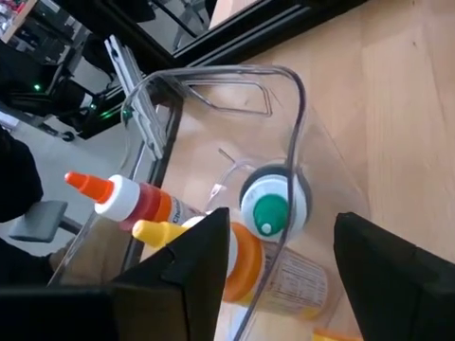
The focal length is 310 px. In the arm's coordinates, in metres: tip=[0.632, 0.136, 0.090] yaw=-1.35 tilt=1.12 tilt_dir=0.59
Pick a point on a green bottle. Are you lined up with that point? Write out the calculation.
Green bottle: at (272, 205)
Where the gripper would land if lowered vertically: (297, 229)
Offset right in the image ≈ -0.008 m
Offset up in the image ≈ 0.011 m
Image right, in the arm's axes = (cos(yaw), sin(yaw)) = (cos(-1.35), sin(-1.35)) = (0.219, -0.976)
Image up, in the arm's axes = (-sin(yaw), cos(yaw)) = (0.976, 0.219)
Move = offset right * image right + offset up * image up = -0.008 * (0.219, -0.976) + 0.011 * (0.976, 0.219) = (0.009, 0.010) m
Goal = tip + move = (0.632, 0.136) + (0.009, 0.010) = (0.641, 0.146) m
Distance to move = sqrt(0.009^2 + 0.010^2) = 0.013 m
Lined up (within 0.02 m)? 0.013 < 0.02, so yes
